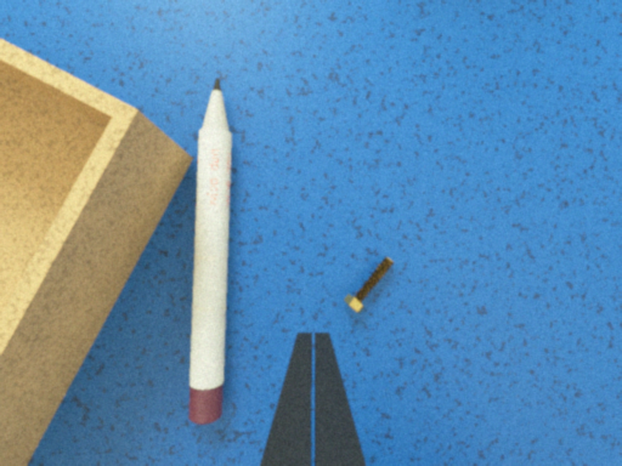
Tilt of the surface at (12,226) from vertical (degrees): 90 deg
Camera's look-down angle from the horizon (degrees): 86 deg
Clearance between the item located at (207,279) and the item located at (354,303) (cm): 4.8 centimetres
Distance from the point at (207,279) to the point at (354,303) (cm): 5.9 centimetres
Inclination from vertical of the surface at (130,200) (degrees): 0 deg
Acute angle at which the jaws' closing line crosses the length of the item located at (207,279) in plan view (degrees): 89 deg
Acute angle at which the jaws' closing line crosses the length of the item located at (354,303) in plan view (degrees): 50 deg
